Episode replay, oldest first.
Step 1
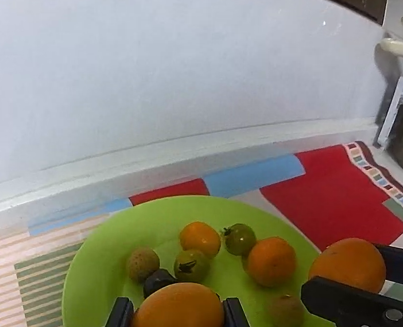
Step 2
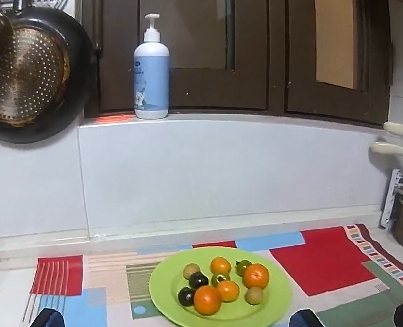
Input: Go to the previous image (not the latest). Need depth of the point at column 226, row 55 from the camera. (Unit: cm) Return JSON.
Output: {"answer_cm": 29.8}
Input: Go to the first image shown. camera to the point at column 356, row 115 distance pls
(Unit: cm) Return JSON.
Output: {"answer_cm": 50.4}
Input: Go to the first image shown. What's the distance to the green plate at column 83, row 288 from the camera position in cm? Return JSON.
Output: {"answer_cm": 19.2}
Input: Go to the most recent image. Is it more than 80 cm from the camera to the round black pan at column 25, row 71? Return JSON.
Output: {"answer": false}
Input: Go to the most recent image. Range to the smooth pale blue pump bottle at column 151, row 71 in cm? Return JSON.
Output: {"answer_cm": 47.5}
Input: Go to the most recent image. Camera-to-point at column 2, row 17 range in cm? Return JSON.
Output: {"answer_cm": 32.7}
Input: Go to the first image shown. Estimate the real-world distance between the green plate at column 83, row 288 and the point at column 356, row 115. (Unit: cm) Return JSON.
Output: {"answer_cm": 52.4}
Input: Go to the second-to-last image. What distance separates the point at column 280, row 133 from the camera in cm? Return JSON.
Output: {"answer_cm": 39.9}
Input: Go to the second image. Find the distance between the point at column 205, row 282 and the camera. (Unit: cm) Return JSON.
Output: {"answer_cm": 42.2}
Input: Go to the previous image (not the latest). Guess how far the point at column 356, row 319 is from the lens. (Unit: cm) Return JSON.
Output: {"answer_cm": 9.3}
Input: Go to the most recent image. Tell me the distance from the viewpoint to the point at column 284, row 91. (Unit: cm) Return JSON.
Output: {"answer_cm": 62.4}
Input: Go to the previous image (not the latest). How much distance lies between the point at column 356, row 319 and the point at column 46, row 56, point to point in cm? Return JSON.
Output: {"answer_cm": 25.8}
